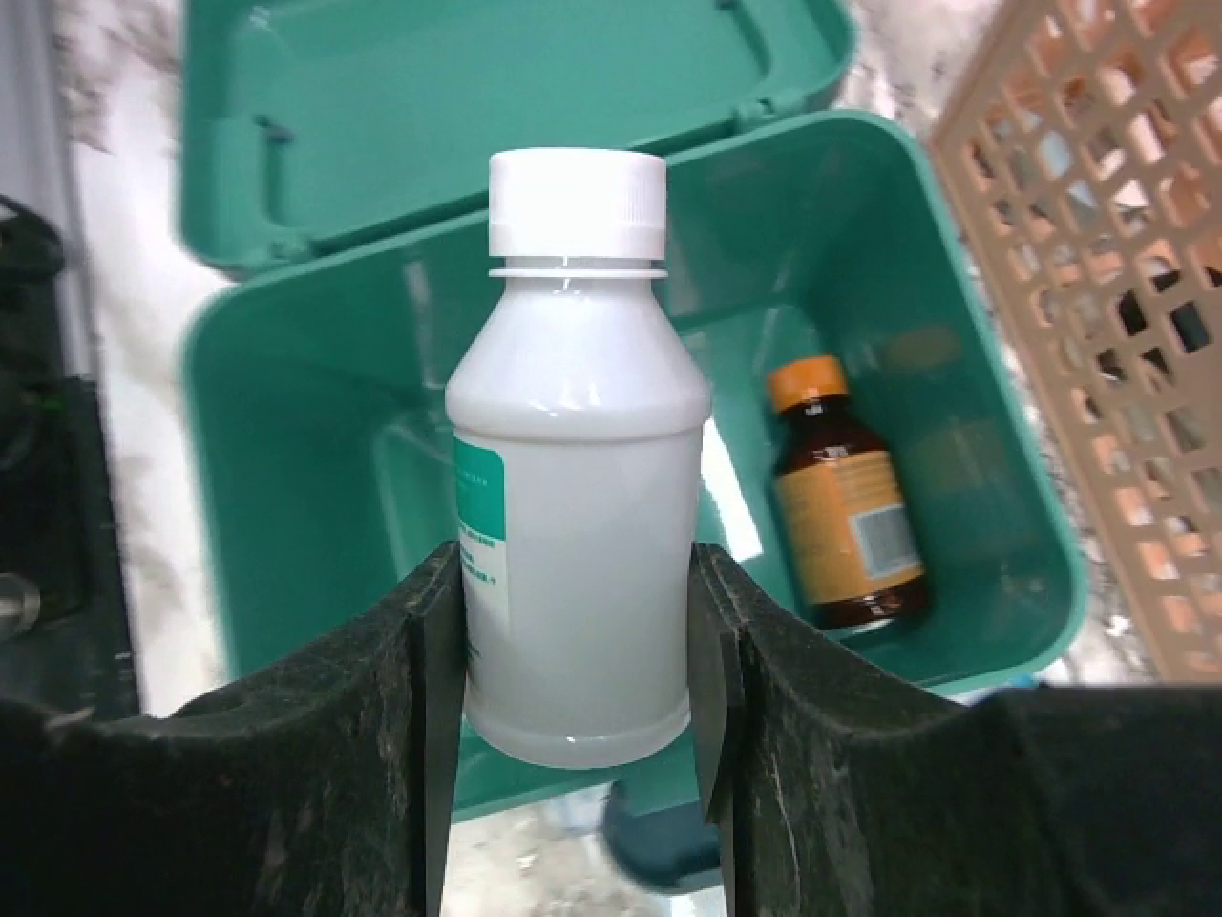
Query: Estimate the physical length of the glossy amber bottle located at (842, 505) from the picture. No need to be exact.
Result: 0.10 m
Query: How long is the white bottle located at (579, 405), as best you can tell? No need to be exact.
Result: 0.10 m
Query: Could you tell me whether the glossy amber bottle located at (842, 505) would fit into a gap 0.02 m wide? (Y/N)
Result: N
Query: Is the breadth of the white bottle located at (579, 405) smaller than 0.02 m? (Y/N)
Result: N
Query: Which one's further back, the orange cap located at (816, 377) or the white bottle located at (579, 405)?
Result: the orange cap
